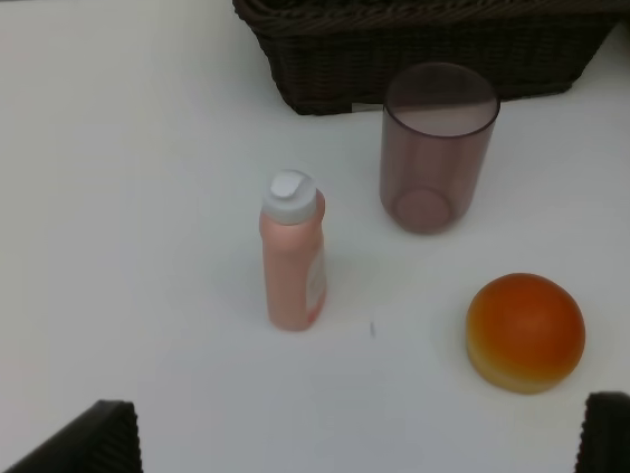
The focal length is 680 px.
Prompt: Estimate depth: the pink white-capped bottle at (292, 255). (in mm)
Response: Roughly 352 mm.

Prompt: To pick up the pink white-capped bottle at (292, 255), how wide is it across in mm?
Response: Roughly 33 mm.

